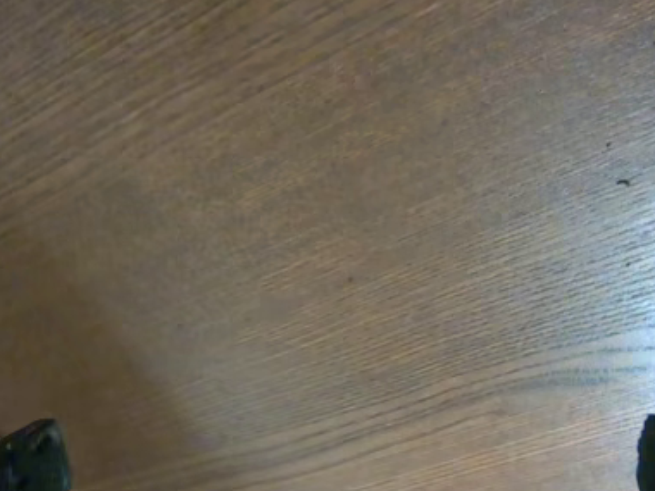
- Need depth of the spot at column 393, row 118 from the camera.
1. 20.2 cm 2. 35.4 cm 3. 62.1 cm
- 1.
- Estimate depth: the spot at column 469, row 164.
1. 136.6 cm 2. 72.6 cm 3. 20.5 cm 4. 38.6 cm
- 3.
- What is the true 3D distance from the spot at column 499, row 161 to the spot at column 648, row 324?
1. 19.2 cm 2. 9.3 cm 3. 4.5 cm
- 2.
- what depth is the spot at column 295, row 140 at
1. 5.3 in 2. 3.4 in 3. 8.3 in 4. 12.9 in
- 3.
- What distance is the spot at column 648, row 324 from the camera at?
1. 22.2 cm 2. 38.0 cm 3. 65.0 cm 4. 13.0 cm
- 1.
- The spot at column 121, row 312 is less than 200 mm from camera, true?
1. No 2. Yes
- 1.
